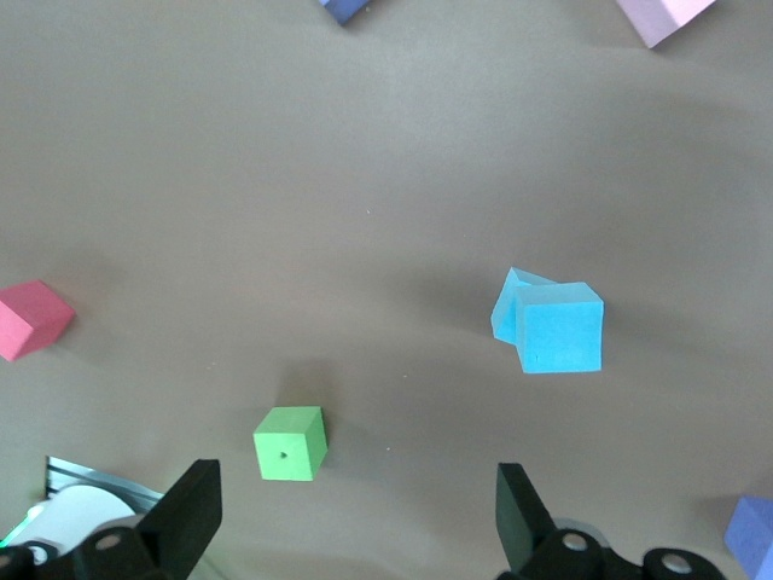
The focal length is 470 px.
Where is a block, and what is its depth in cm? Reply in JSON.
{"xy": [33, 314], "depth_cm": 52.0}
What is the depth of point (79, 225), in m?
0.53
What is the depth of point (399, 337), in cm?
52.1
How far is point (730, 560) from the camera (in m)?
0.54
